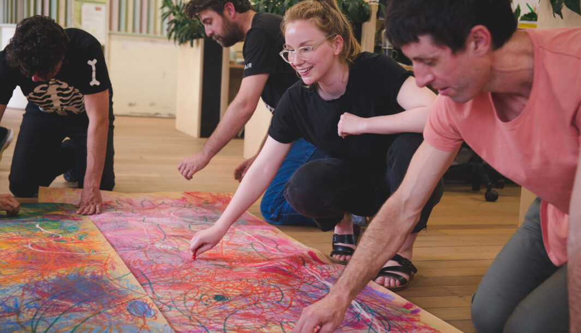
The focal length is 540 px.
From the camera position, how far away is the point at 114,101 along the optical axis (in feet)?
24.4

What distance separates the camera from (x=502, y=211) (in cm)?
280

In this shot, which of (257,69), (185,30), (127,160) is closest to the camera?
(257,69)

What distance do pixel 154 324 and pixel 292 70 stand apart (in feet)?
4.41

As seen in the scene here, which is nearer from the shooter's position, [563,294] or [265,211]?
[563,294]

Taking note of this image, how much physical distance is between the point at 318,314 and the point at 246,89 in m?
1.32

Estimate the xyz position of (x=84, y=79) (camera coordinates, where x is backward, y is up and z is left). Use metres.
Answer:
(-2.08, 0.34, 0.80)

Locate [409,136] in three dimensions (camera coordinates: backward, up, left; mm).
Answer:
(-1551, 88, -346)

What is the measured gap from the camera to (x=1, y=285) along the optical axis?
1278 mm

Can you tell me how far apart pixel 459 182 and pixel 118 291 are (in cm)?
284

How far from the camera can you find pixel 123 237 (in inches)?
69.2

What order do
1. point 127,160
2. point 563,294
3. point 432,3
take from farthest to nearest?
point 127,160 > point 563,294 > point 432,3

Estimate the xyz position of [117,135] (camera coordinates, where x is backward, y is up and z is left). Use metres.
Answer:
(-5.03, 0.29, 1.63)

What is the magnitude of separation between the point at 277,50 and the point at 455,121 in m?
1.22

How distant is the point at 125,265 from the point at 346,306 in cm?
76

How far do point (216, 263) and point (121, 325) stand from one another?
0.47 meters

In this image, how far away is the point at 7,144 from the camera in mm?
2734

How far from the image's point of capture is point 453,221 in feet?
8.16

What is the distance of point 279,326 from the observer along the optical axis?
1176 millimetres

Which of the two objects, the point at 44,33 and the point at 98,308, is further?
the point at 44,33

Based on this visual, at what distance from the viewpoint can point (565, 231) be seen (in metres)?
1.07

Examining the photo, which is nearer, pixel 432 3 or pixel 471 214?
pixel 432 3

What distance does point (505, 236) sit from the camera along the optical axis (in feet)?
7.48
